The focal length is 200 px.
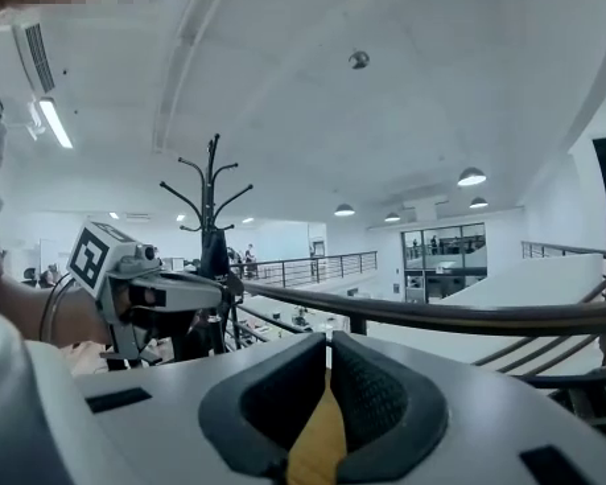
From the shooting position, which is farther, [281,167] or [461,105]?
[281,167]

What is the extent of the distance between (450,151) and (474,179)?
1752mm

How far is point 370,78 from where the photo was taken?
2246 millimetres

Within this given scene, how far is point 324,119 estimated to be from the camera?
325.7 cm

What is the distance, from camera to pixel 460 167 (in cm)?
446.5

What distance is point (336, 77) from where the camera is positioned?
2.289 meters

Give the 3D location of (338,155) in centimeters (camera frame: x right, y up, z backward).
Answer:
(83.0, 211.5, -451.1)

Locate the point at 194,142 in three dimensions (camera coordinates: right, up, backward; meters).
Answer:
(-2.286, 2.025, -3.668)

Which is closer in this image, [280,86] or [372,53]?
[372,53]

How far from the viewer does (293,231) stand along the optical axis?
20.012 feet

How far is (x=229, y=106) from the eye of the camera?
2.814 metres

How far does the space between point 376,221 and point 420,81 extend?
504.5 centimetres

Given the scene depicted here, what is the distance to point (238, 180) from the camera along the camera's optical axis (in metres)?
4.506

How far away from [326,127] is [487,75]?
9.610 ft

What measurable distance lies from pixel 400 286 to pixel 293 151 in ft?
19.505

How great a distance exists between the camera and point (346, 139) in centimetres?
384.8

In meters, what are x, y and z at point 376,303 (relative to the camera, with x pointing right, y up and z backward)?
(0.267, -0.226, -0.684)

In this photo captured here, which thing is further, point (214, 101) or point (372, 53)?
point (214, 101)

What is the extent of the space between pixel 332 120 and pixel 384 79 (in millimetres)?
1241

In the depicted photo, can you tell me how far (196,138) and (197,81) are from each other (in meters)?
1.515

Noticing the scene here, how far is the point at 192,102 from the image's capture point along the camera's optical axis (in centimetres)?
257.1

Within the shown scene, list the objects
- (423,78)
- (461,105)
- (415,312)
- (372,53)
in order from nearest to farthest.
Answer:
(415,312), (372,53), (423,78), (461,105)

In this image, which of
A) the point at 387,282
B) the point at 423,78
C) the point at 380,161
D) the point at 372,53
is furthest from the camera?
the point at 387,282
